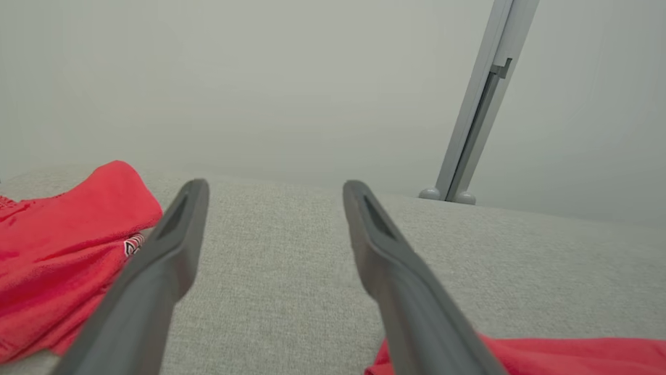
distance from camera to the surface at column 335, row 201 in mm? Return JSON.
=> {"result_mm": 395}
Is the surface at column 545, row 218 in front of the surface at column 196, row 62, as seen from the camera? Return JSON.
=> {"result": true}
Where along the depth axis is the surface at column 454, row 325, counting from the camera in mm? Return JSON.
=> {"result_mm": 67}
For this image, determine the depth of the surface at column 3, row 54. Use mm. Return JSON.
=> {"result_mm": 585}
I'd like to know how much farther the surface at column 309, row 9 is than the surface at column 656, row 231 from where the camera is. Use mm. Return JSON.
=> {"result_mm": 133}
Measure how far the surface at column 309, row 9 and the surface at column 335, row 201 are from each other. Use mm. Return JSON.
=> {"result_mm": 365}
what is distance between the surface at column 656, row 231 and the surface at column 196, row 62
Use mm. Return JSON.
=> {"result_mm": 699}
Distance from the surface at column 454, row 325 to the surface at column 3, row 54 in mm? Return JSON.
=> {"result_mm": 882}
